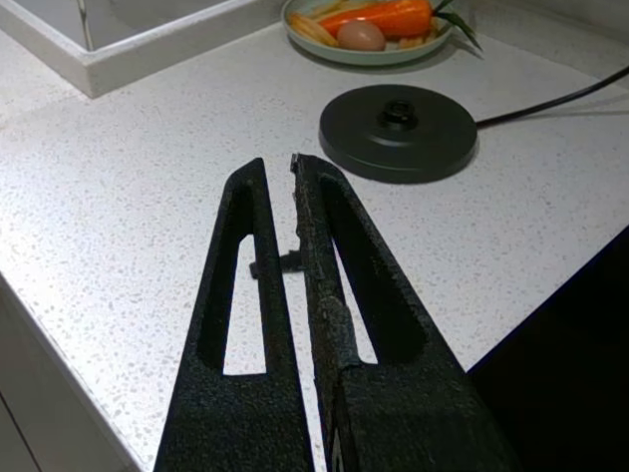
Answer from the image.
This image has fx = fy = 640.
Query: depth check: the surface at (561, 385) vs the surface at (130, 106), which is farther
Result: The surface at (130, 106)
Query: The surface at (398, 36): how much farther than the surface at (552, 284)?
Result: 23.5 cm
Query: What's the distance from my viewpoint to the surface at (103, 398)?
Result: 39.5 cm
